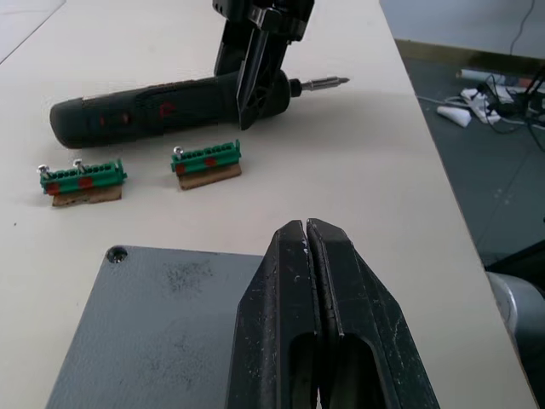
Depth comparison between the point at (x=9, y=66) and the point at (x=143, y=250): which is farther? The point at (x=9, y=66)
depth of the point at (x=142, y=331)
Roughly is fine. 11 cm
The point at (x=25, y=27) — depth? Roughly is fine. 34 cm
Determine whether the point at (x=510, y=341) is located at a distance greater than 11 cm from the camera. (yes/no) Yes
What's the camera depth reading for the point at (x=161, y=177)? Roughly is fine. 23 cm
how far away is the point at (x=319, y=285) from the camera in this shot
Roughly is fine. 7 cm
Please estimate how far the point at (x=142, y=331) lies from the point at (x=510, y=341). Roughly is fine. 19 cm
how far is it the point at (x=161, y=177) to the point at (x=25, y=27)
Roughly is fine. 27 cm
